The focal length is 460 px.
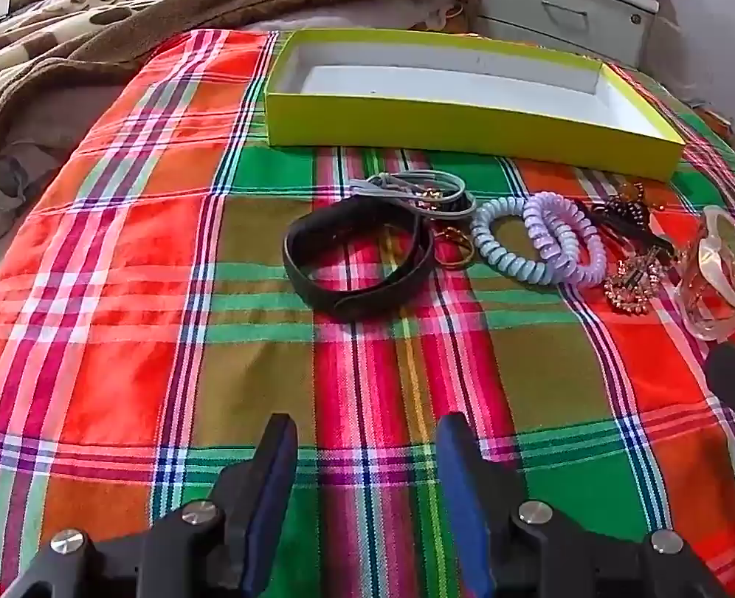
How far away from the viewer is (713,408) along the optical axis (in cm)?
14.7

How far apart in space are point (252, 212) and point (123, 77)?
1.204 feet

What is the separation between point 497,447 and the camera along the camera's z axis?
140 millimetres

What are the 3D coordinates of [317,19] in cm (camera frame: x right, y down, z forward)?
(-7.2, -40.7, 56.9)

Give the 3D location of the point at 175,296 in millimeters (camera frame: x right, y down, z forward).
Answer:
(-78, -1, 174)

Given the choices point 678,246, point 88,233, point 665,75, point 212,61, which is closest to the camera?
point 88,233

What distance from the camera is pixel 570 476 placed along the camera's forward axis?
13.2cm

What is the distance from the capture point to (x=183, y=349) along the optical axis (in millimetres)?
158

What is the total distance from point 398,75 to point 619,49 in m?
0.753

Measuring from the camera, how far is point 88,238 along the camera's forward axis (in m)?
0.193

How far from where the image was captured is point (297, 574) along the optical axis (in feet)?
0.358

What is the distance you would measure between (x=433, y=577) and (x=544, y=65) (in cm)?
39.4

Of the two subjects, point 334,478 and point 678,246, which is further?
point 678,246

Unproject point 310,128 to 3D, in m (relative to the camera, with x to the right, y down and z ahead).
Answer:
(-0.033, -0.097, 0.246)

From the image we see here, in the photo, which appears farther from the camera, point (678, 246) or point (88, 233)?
point (678, 246)

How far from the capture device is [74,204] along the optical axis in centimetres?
21.0

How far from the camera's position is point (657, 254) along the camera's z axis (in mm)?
199

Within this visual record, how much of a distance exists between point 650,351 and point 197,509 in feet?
0.595

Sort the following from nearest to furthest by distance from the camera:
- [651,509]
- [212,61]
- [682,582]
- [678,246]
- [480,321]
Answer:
[682,582] < [651,509] < [480,321] < [678,246] < [212,61]

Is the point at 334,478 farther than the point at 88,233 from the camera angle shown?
No

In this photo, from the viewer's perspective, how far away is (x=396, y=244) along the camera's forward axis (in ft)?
0.668

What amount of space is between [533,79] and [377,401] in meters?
0.339

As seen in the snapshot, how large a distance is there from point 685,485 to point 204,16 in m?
0.660
